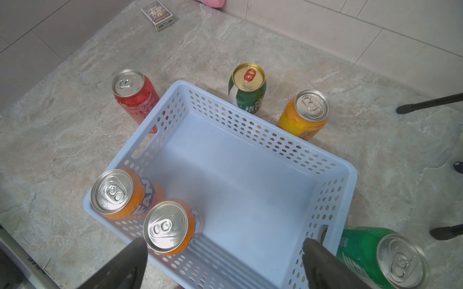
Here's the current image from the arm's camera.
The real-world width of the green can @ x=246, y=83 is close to 63 millimeters.
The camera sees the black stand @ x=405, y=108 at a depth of 355 millimeters.
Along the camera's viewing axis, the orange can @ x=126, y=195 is 210 millimeters out.
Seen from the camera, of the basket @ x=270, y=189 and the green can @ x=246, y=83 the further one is the basket.
